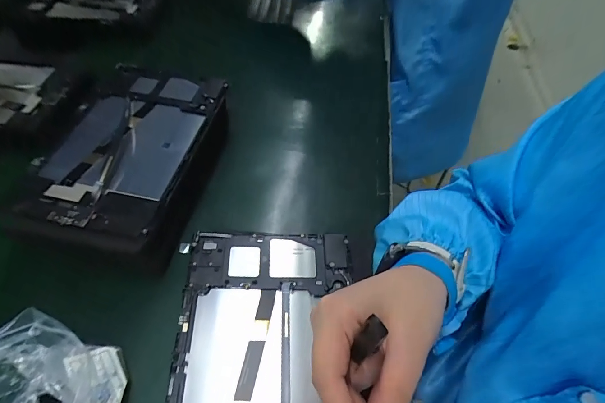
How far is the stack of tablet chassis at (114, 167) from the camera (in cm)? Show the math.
Edge pixels: (165, 72), (80, 246)
Real span ≈ 21.0 cm
Span in pixels = sqrt((165 - 80)^2 + (246 - 72)^2) = 194 px
Focal length ≈ 350 px
Distance from the camera = focal length * real span / span in pixels = 350 * 21.0 / 194 = 37.9 cm
